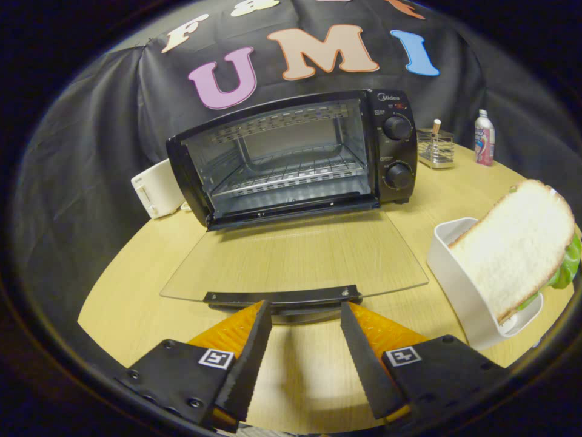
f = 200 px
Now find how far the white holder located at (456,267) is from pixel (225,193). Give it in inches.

In the real scene, pixel (225,193) and the white holder located at (456,267) are separated by 13.3 inches, point to point.

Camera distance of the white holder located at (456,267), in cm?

The distance between the lens and the white holder located at (456,267) is 11.3 centimetres.

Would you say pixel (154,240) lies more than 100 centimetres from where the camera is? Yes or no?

No

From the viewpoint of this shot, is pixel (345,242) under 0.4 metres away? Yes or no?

Yes

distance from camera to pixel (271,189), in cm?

The range from the camera to pixel (271,189) is 35.7 centimetres.

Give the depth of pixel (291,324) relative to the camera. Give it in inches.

In camera coordinates, pixel (291,324) has a depth of 6.1 inches.

